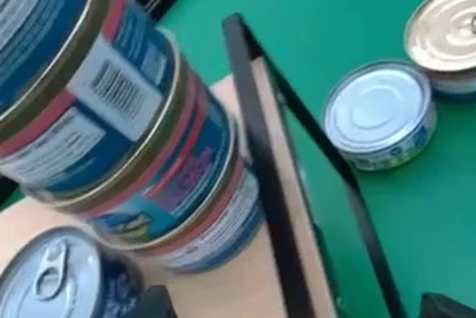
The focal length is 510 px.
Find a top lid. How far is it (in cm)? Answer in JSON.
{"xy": [378, 102], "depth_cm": 38.9}
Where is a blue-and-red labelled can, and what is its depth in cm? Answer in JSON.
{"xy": [467, 43], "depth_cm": 36.0}
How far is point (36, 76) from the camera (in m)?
0.143
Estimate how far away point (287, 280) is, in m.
0.186
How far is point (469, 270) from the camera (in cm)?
33.4
